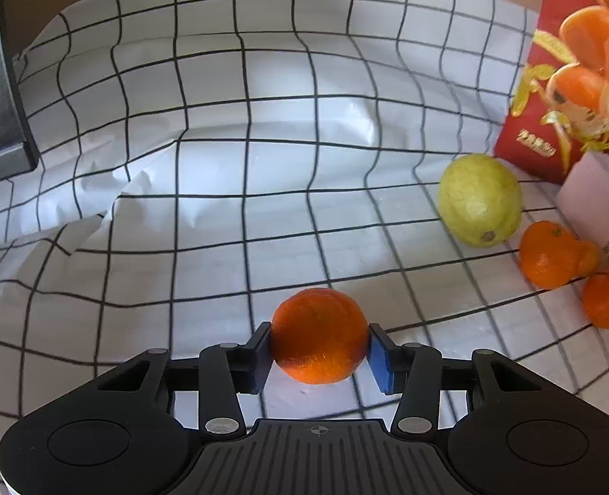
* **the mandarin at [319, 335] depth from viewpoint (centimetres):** 12.8
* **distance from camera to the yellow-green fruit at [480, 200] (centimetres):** 17.4
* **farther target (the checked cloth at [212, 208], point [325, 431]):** checked cloth at [212, 208]
